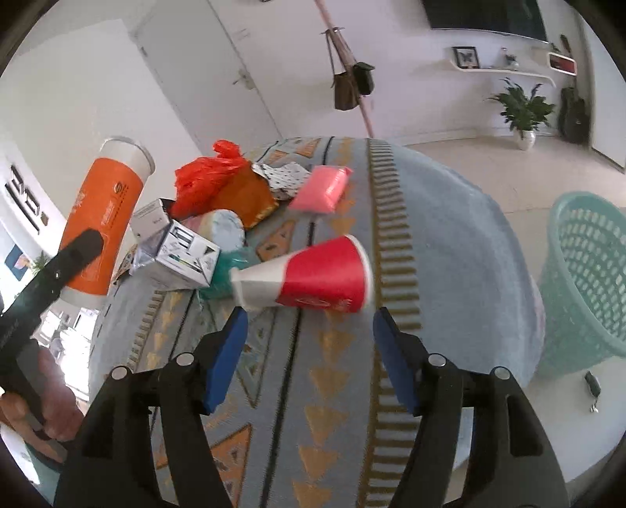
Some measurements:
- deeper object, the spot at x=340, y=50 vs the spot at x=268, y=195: The spot at x=340, y=50
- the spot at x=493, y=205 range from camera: 17.0 centimetres
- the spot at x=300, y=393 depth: 13.5 centimetres
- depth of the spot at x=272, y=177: 26.3 centimetres
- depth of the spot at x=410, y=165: 23.2 centimetres
